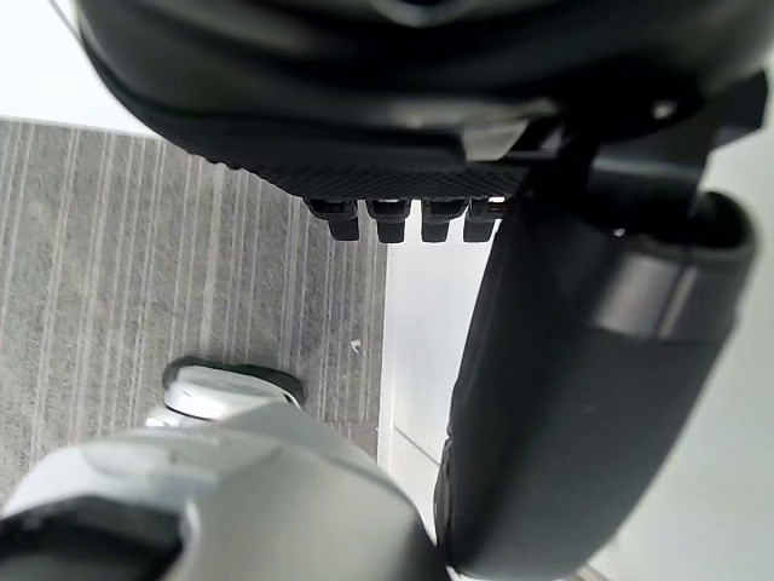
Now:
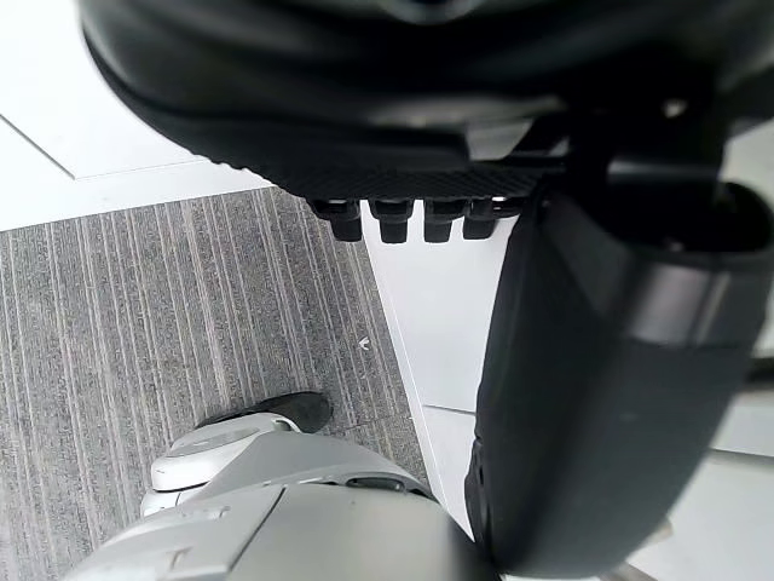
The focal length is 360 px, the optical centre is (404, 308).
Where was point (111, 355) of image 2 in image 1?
[102, 280]
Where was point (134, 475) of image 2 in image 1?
[91, 405]
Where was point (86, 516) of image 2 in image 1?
[31, 431]
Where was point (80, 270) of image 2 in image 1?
[95, 185]
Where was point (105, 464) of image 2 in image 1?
[65, 386]
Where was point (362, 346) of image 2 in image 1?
[352, 347]
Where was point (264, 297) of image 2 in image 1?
[272, 269]
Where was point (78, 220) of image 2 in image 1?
[107, 134]
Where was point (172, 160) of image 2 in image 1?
hidden
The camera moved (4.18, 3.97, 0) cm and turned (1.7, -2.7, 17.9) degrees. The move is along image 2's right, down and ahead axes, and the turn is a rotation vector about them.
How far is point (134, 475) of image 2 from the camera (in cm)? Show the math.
In image 1: (91, 405)
Lens distortion: small
Without the rotation = (91, 405) rotated by (-1.7, 2.7, -17.9) degrees = (161, 500)
Shift in x = 161 - 134 = 27 px
Pixels from centre = 161 - 404 = -243 px
Depth = (focal length * move right - pixels from centre * move ahead) / shift = (360 * 4.18 - (-243) * 0) / 27 = (1504.8 - 0) / 27 = 1504.8 / 27 = 55.7 cm
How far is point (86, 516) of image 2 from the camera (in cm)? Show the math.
In image 1: (31, 431)
Lens distortion: small
Without the rotation = (31, 431) rotated by (-1.7, 2.7, -17.9) degrees = (114, 541)
Shift in x = 114 - 86 = 28 px
Pixels from centre = 114 - 404 = -290 px
Depth = (focal length * move right - pixels from centre * move ahead) / shift = (360 * 4.18 - (-290) * 0) / 28 = (1504.8 - 0) / 28 = 1504.8 / 28 = 53.7 cm
